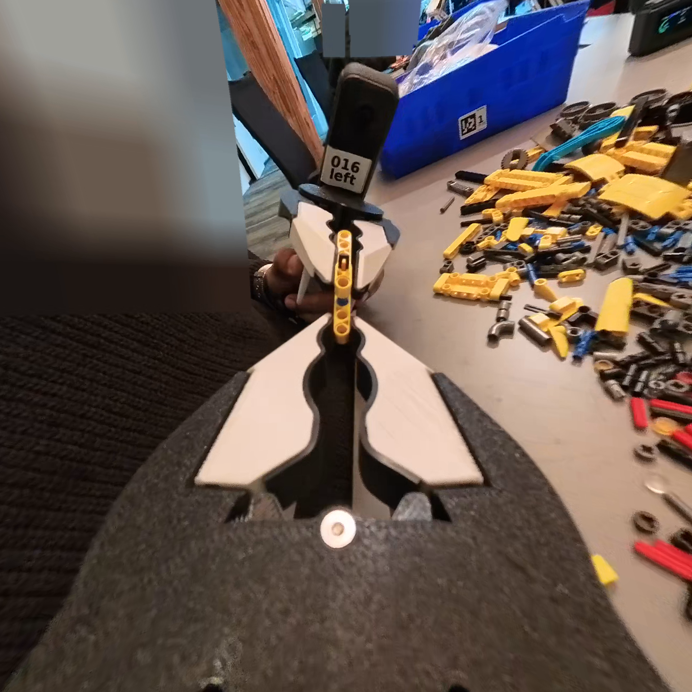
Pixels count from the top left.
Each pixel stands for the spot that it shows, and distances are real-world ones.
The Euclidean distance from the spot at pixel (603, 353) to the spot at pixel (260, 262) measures 0.295 meters.
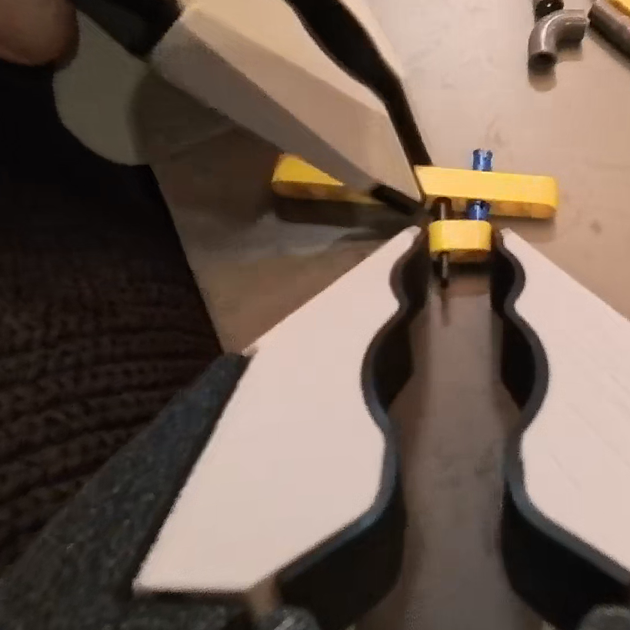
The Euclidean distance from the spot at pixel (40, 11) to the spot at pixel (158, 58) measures 0.025 meters.
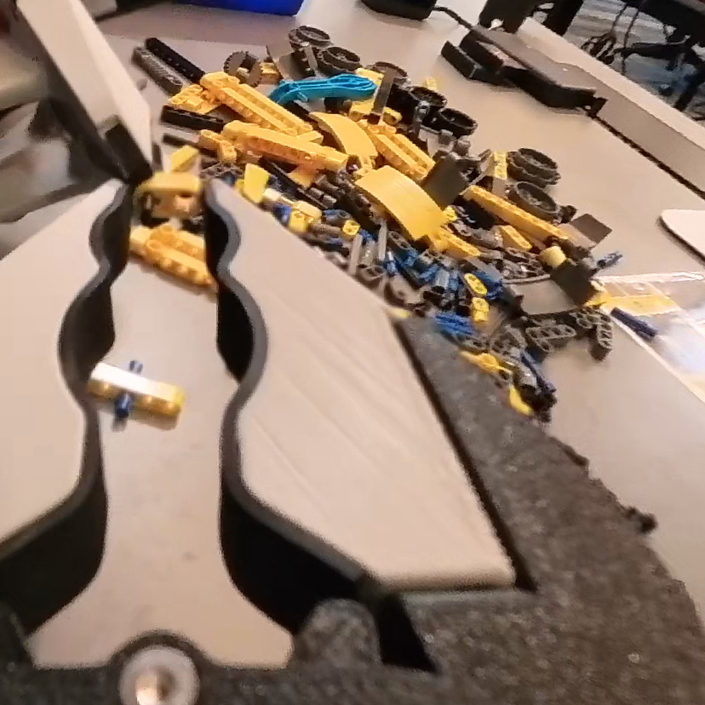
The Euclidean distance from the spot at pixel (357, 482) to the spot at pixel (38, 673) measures 0.037 meters.
